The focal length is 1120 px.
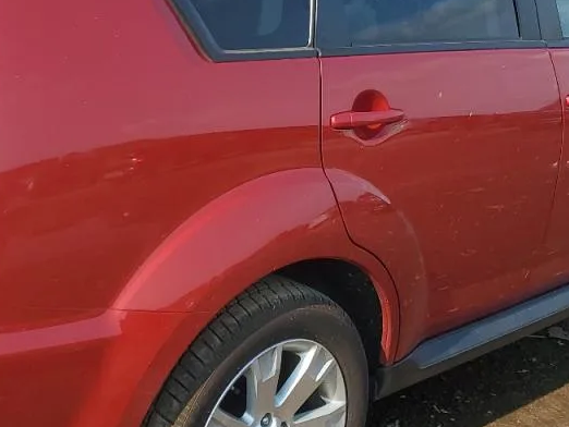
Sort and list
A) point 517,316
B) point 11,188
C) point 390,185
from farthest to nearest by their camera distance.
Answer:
point 517,316 → point 390,185 → point 11,188

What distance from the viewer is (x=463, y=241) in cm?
316

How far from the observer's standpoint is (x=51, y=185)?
81.7 inches

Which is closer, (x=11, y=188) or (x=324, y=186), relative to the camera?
(x=11, y=188)

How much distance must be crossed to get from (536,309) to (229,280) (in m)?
1.52

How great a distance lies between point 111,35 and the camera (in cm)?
219

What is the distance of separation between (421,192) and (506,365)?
5.12 feet

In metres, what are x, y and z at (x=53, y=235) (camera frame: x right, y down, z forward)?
(-0.44, 0.04, 2.10)

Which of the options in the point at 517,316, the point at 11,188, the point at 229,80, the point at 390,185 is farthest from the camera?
the point at 517,316

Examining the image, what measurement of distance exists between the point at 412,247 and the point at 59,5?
4.04 ft

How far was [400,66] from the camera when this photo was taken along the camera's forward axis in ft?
9.32

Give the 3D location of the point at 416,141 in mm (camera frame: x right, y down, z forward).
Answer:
(334, -185, 2859)

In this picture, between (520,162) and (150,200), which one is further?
(520,162)

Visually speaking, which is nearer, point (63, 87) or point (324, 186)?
point (63, 87)

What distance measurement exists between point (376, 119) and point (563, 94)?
0.90 metres

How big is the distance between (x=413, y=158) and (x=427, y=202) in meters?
0.15

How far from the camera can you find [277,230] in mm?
2481

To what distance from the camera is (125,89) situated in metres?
2.19

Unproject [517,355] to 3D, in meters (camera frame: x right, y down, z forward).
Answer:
(0.89, 0.54, 4.37)

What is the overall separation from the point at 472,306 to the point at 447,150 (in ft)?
2.01

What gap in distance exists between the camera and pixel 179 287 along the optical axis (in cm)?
231

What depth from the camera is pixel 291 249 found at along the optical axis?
254 cm

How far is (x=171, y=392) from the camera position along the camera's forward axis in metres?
2.43
